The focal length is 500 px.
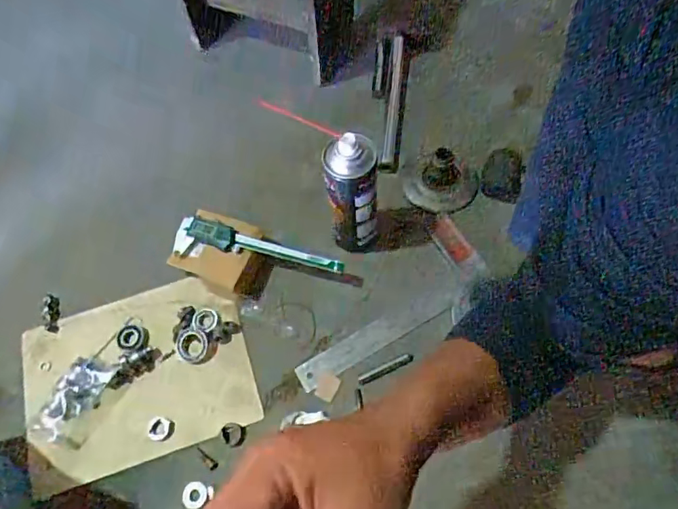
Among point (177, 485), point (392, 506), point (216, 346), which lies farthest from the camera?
point (216, 346)

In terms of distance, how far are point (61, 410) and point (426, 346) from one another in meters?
0.468

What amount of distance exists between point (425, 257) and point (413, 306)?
0.229 feet

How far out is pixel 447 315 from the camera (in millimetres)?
658

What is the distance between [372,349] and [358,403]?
72 mm

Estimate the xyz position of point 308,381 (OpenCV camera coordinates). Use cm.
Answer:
(-3.9, 16.3, 64.2)

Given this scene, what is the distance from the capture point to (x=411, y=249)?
0.683 meters

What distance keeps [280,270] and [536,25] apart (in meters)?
0.420

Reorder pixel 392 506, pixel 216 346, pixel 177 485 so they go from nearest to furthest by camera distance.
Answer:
pixel 392 506, pixel 177 485, pixel 216 346

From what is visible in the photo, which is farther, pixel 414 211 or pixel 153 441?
pixel 414 211

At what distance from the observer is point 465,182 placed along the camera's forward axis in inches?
28.49

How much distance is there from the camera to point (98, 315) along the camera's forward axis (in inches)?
27.67

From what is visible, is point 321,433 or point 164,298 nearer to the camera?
point 321,433

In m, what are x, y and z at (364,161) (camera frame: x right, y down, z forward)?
(0.028, -0.103, 0.550)

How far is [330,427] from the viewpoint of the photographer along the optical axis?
0.884 ft

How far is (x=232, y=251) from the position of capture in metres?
0.670

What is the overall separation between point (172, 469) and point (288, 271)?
0.283m

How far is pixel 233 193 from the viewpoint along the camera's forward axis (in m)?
0.884

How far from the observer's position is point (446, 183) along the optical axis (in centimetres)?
72.3

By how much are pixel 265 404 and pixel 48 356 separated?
0.307 metres

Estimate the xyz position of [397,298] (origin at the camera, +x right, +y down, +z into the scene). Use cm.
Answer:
(7.8, 5.9, 67.1)

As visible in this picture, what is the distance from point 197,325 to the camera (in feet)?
2.201

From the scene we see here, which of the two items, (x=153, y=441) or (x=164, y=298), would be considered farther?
(x=164, y=298)
